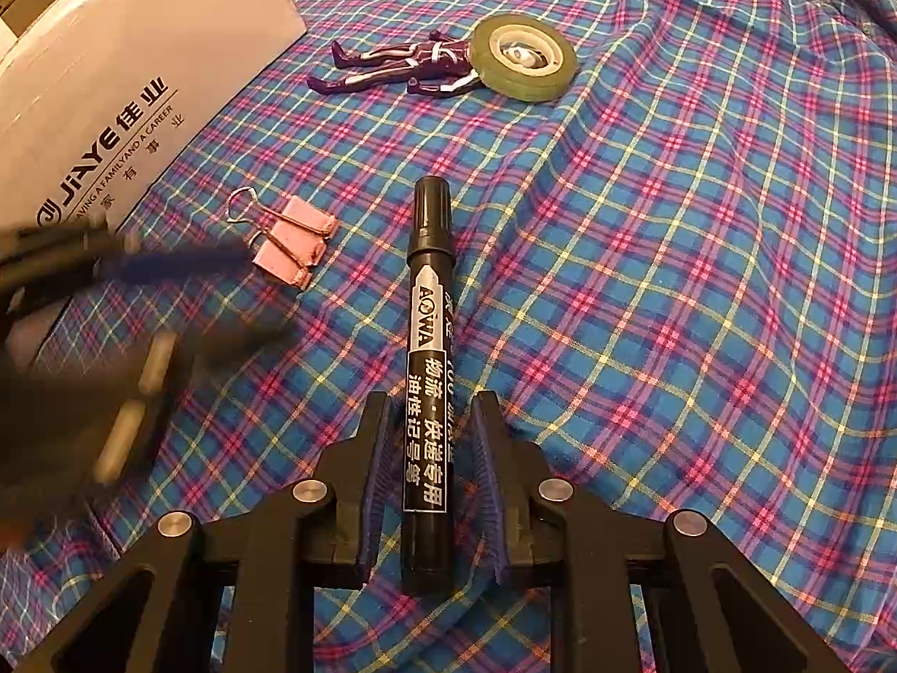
How wide is the black marker seen at x=429, y=370, so I know how far to open the claw (cm)?
Answer:
Approximately 1.3 cm.
Compare the plaid cloth seen at x=684, y=248 with the tape roll seen at x=522, y=58: which one is closer to the camera?
Answer:
It looks like the plaid cloth is nearer.
